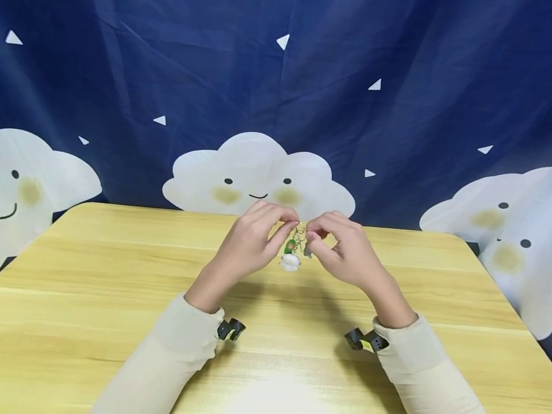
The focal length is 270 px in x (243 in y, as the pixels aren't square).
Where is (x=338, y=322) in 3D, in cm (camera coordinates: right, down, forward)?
(11.2, 23.1, 48.3)

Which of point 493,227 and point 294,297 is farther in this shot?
point 493,227

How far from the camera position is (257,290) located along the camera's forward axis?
1.726ft

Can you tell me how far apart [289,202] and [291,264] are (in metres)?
0.246

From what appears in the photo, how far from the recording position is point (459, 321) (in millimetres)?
506

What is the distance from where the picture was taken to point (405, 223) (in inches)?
27.23

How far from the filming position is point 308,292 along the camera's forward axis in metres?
0.530

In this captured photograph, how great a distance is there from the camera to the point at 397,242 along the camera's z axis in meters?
0.653

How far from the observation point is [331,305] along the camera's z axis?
50.8 centimetres

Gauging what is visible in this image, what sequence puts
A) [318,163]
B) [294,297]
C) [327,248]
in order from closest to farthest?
1. [327,248]
2. [294,297]
3. [318,163]

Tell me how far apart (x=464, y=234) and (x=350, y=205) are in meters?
0.320

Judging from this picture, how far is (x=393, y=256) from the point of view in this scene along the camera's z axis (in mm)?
610

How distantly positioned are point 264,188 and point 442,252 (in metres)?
0.451

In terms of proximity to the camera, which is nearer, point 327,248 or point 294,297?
point 327,248

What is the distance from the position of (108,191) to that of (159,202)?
0.134 m

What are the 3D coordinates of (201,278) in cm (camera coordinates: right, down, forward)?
(-9.8, 10.6, 35.9)

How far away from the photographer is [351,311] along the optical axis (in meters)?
0.502

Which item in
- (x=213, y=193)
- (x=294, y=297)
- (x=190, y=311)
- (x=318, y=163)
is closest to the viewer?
(x=190, y=311)

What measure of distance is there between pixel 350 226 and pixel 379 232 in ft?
1.200

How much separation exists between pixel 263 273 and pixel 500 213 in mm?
565

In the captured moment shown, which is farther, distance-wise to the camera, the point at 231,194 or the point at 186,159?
the point at 231,194

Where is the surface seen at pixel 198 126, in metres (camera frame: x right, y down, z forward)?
(-0.145, -0.168, 0.505)

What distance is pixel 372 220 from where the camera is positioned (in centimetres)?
71.2
